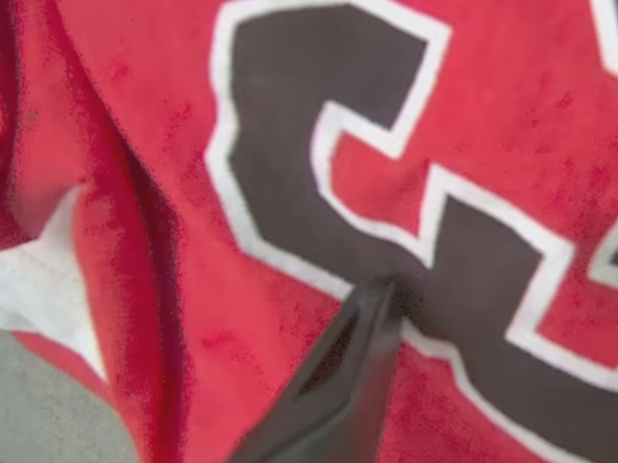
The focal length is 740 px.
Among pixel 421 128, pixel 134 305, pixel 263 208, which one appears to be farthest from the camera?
pixel 134 305

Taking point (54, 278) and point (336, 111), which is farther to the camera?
point (54, 278)

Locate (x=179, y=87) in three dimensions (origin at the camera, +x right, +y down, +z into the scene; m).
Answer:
(-0.020, -0.023, 0.132)

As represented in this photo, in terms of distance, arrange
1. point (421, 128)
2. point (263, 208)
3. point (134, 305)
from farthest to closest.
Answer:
point (134, 305)
point (263, 208)
point (421, 128)

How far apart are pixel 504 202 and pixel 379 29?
1.23 inches

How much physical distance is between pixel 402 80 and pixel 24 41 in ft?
0.24

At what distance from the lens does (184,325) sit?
0.510ft

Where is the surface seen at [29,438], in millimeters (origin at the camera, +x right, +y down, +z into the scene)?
(-73, 56, 226)

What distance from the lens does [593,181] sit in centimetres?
9.6

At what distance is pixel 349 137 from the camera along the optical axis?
114 millimetres

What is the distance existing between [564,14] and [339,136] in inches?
1.50

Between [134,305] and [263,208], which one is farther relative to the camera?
[134,305]

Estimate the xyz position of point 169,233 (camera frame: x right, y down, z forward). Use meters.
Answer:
(-0.025, 0.000, 0.154)

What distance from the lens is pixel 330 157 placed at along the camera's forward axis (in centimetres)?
11.6

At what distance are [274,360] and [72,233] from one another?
0.04 meters

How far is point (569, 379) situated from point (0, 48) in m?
0.11

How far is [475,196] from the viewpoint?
10.4 cm

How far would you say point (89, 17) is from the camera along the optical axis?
0.14 metres

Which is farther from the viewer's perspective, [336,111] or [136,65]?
[136,65]

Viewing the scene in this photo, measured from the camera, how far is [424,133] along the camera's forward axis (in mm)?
107

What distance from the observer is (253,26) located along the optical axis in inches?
4.78

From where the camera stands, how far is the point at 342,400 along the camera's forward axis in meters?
0.09

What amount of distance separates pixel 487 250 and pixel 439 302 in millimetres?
13
